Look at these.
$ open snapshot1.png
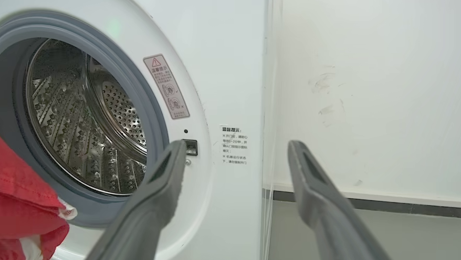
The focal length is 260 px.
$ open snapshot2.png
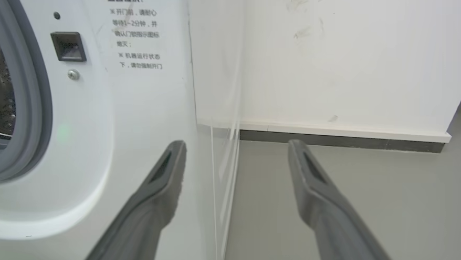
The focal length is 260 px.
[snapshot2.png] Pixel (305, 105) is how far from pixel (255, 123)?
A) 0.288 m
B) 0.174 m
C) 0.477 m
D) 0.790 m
B

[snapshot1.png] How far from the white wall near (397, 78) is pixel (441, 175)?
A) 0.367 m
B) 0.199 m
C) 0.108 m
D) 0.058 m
A

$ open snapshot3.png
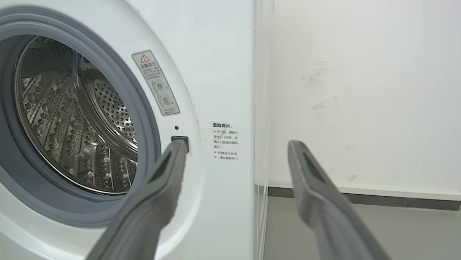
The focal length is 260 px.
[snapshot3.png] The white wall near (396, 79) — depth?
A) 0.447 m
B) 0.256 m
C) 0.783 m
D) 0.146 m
C

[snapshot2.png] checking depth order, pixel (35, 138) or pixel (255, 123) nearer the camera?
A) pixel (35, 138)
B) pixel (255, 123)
A

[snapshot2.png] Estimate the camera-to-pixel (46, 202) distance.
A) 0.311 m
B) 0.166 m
A

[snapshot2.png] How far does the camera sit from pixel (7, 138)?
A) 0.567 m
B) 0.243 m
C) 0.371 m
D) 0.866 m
C

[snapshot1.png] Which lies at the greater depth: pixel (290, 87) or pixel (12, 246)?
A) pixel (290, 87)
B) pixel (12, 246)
A

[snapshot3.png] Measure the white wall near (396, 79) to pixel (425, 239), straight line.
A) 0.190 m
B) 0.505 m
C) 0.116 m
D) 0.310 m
B

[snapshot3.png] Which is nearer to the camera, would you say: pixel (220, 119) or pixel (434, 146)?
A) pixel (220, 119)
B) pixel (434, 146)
A

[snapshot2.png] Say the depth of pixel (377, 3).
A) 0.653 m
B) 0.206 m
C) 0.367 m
A

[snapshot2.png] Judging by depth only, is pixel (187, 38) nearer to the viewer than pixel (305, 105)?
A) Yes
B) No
A

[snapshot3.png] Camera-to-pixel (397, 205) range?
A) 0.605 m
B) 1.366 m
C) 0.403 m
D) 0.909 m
D

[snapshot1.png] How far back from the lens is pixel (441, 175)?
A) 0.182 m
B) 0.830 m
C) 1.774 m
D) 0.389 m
B

